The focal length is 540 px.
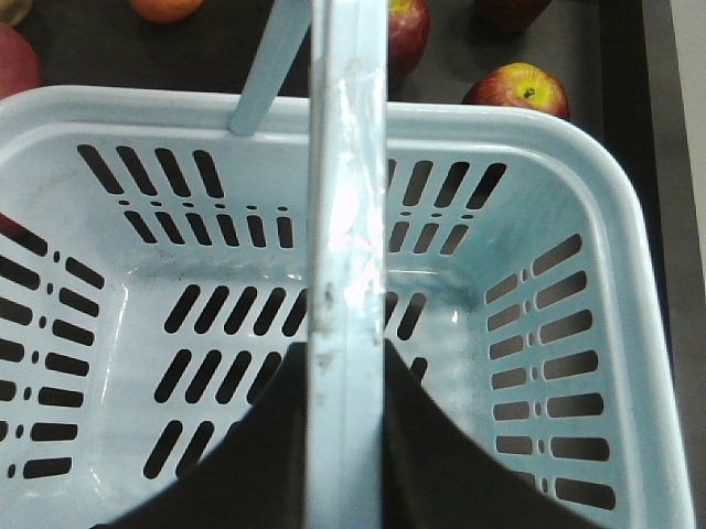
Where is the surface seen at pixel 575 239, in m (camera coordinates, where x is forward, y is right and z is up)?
(0.241, 0.106, -0.001)

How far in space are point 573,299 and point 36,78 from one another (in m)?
0.42

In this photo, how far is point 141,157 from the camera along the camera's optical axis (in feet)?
0.79

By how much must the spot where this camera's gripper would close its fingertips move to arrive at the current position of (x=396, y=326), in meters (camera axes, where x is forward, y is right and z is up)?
(0.219, 0.037, -0.026)

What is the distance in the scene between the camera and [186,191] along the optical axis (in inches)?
11.22

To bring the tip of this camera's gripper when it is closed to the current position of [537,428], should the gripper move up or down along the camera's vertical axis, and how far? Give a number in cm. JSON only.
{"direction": "down", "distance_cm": 5.9}

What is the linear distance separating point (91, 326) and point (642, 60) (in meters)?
0.43

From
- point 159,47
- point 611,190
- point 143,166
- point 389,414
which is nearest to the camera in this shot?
point 389,414

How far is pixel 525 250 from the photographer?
0.28 metres

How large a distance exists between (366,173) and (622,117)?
1.366ft

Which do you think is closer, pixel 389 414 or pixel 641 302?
pixel 389 414

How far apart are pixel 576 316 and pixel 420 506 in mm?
203

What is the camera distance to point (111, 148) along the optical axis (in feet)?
0.78

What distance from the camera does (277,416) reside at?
8.3 cm

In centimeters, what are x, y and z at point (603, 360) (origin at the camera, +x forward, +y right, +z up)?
(20.9, 10.3, -4.8)

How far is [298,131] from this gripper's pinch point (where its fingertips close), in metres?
0.13

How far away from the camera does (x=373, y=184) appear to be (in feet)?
0.31

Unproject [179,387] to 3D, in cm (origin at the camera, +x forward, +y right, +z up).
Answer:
(32.5, -9.5, -9.0)

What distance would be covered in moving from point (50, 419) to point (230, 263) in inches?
5.05

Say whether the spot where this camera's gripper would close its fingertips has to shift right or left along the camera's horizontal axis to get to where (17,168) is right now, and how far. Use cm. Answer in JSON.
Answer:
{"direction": "left", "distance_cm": 13.7}

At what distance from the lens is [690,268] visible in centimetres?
33.5

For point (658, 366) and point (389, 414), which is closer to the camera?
point (389, 414)

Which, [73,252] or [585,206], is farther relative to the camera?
[73,252]

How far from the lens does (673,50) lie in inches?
16.01

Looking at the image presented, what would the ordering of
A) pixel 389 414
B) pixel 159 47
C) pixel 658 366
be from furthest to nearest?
pixel 159 47 → pixel 658 366 → pixel 389 414

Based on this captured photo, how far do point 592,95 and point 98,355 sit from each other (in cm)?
44.6

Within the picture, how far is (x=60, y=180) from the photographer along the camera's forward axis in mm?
253
